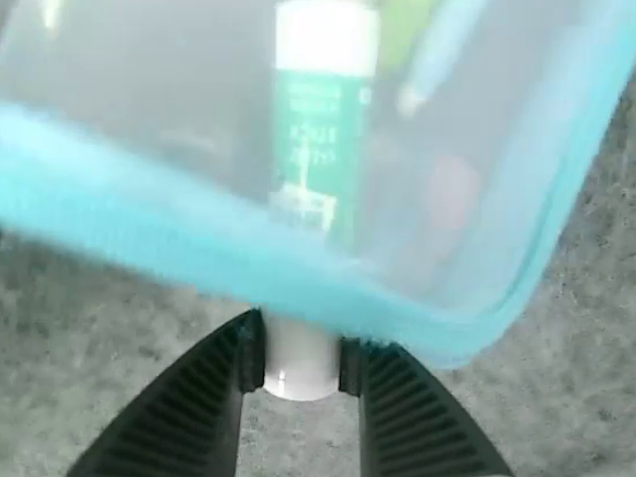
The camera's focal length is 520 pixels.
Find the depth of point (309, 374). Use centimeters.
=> About 12.8 cm
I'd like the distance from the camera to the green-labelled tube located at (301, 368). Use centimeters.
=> About 12.7 cm
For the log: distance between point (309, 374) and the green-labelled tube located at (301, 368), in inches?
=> About 0.1 in
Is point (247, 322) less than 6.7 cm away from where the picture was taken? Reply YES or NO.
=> NO
